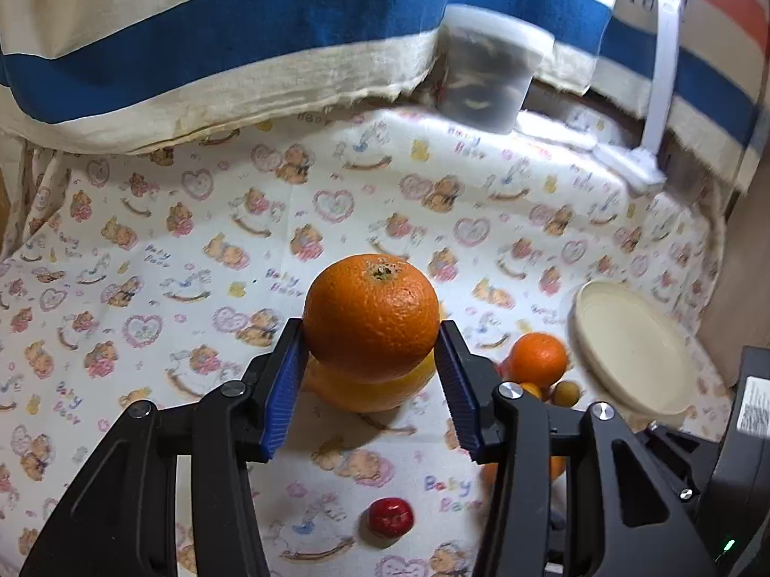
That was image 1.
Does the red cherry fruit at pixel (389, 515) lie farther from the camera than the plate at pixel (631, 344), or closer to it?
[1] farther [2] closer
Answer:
[2] closer
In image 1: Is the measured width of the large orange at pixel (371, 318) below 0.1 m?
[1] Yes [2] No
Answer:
[1] Yes
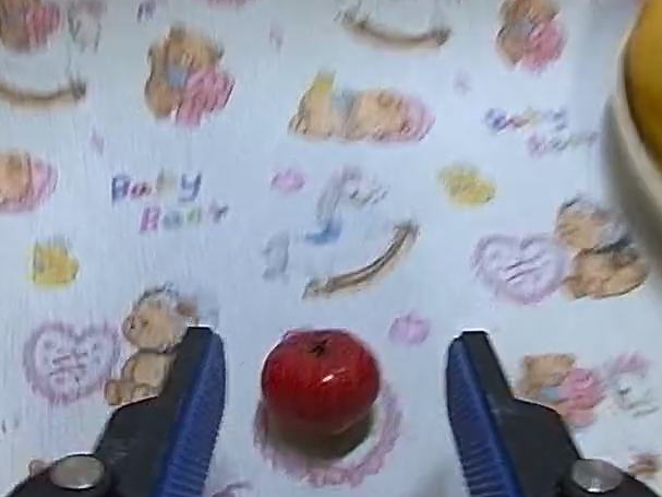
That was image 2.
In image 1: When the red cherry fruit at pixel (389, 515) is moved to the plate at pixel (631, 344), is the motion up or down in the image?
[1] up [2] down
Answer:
[1] up
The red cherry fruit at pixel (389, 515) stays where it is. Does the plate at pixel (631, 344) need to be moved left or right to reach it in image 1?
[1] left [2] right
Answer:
[1] left
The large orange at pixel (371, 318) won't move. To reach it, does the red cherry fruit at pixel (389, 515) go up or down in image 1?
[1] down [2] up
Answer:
[2] up
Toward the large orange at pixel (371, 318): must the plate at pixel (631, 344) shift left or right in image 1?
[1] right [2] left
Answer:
[2] left
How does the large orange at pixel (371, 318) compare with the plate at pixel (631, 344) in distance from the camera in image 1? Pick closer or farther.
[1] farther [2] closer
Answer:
[2] closer
